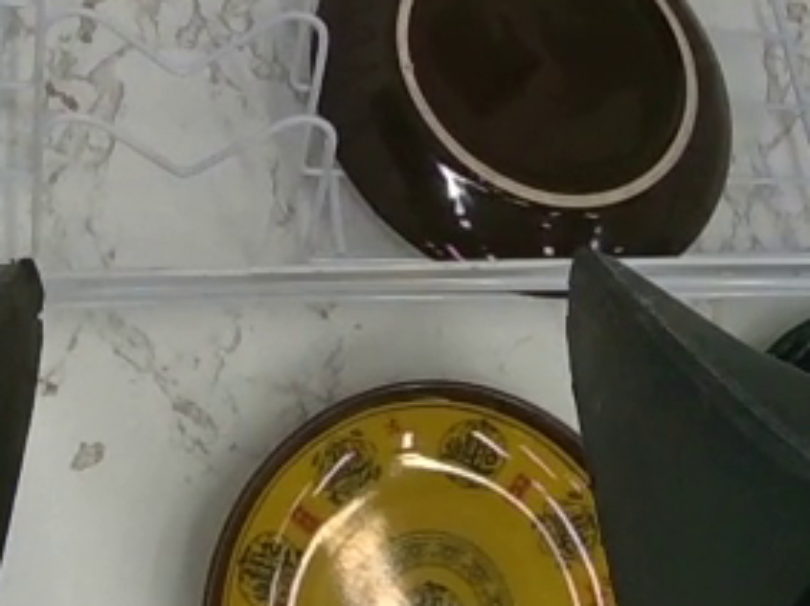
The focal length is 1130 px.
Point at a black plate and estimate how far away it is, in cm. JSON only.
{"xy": [524, 93], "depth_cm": 38.1}
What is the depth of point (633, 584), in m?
0.119
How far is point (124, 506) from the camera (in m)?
0.348
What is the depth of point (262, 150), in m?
0.401
